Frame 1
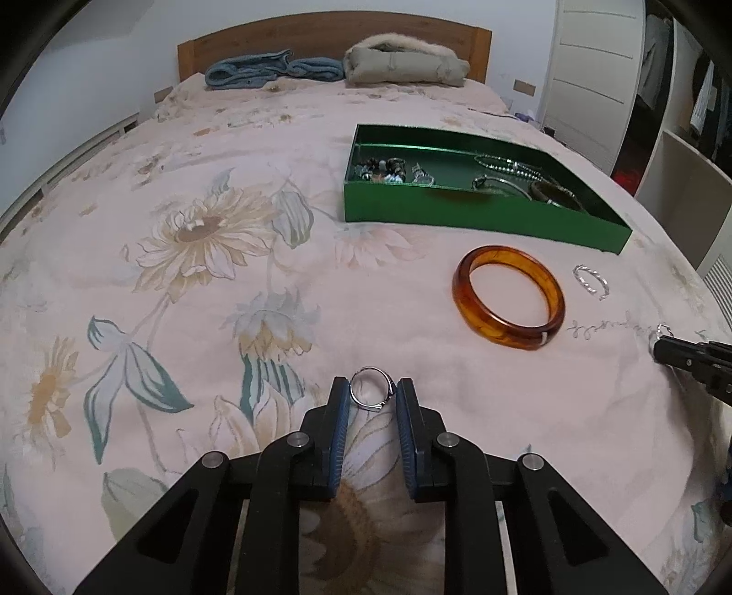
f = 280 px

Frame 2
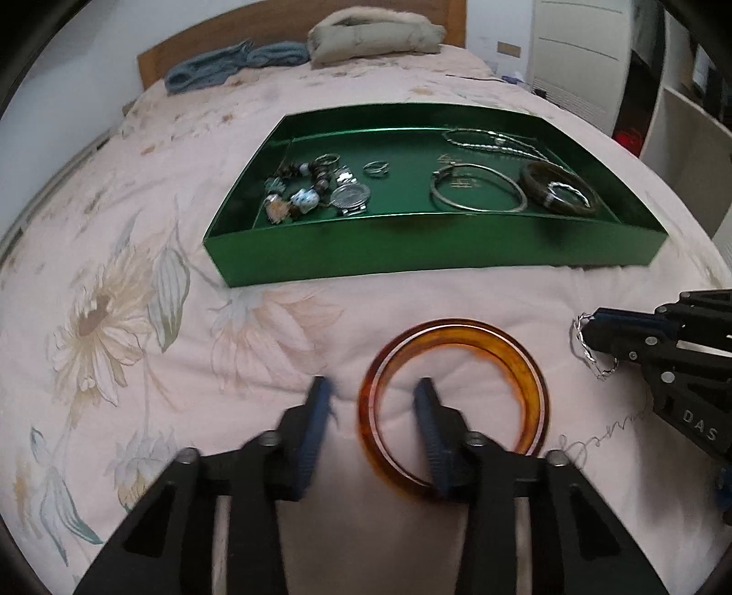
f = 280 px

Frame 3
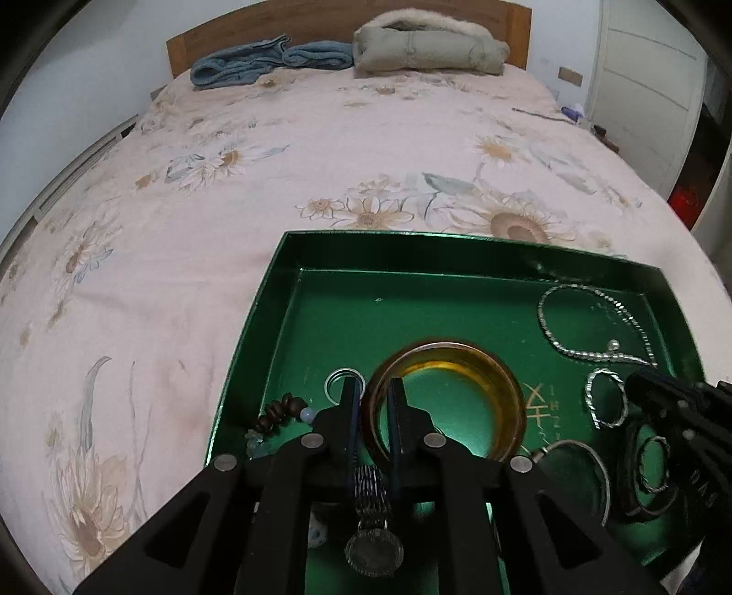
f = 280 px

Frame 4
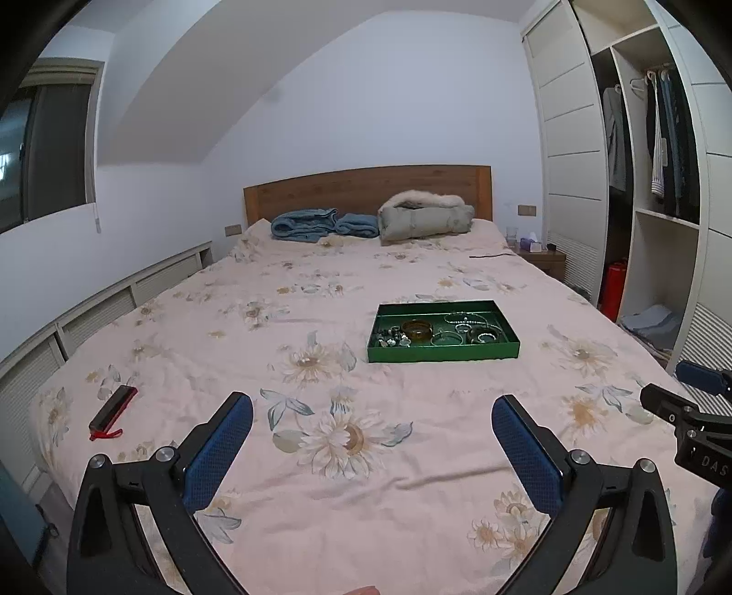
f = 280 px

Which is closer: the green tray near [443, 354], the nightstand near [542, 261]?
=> The green tray
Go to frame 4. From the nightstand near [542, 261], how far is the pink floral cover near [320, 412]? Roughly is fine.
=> 177 cm
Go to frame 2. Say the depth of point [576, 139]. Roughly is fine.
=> 30 cm
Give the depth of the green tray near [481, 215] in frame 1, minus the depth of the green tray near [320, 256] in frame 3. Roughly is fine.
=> 3 cm
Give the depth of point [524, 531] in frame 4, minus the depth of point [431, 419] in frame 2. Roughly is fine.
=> 12 cm
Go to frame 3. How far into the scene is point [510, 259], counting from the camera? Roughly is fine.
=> 16 cm
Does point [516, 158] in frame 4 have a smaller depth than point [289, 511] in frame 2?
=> No
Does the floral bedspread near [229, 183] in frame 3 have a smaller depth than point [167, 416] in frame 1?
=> No
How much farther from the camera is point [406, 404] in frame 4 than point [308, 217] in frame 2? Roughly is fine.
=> 26 cm
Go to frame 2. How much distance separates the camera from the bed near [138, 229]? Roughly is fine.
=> 18 cm
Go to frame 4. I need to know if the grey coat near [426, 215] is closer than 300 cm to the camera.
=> Yes
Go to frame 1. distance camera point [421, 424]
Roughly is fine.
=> 9 cm
